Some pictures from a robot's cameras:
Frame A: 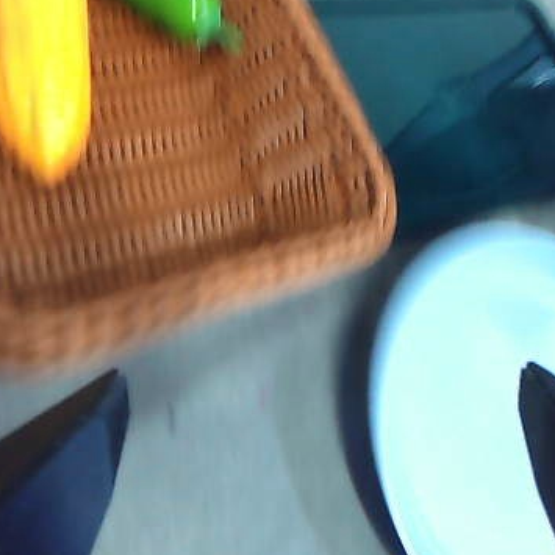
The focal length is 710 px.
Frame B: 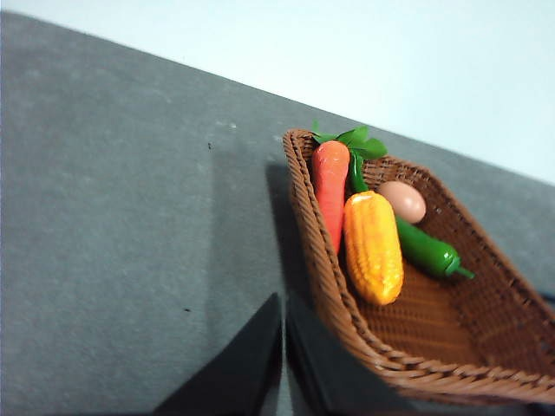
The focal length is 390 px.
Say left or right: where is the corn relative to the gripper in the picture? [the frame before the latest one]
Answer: left
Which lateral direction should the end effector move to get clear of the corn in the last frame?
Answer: left
